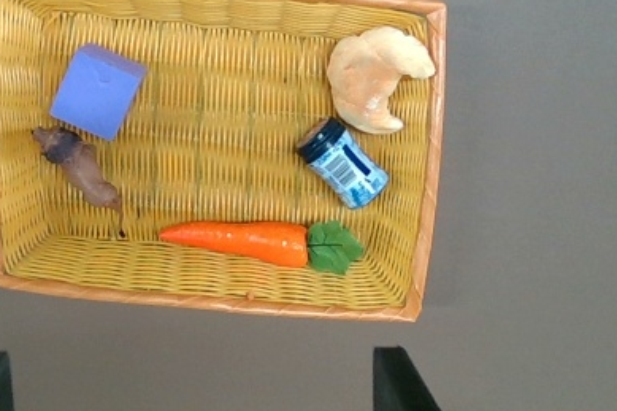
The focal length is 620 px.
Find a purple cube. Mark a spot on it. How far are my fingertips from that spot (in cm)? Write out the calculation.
Where the fingertips would meet: at (195, 357), depth ≈ 16.4 cm
Purple cube: at (102, 80), depth ≈ 51.8 cm
Forward = object depth − fingertip depth = 51.8 − 16.4 = 35.4 cm
Right of the fingertips ≈ -10.2 cm
Down from the fingertips ≈ -10.5 cm
Straight-line distance = √(forward² + right² + down²) = √(35.4² + (-10.2)² + (-10.5)²) = 38.3 cm
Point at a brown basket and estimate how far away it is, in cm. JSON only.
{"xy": [237, 53], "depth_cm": 57.0}
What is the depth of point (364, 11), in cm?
52.0
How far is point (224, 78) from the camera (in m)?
0.57
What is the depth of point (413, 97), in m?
0.54
